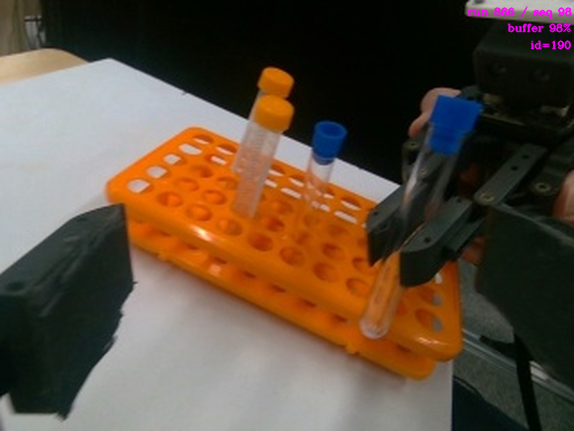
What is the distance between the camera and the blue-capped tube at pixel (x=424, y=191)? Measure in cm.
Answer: 16.1
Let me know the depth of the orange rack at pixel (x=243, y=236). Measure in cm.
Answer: 24.8
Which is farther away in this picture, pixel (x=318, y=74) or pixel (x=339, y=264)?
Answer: pixel (x=318, y=74)
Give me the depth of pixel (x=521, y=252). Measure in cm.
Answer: 8.1
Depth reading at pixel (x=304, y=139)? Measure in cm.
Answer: 112.4
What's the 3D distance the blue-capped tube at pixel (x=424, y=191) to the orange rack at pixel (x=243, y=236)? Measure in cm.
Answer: 12.3
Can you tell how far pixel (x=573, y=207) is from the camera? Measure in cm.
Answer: 16.9
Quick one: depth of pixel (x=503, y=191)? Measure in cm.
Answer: 16.8
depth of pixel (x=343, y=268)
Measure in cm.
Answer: 25.4
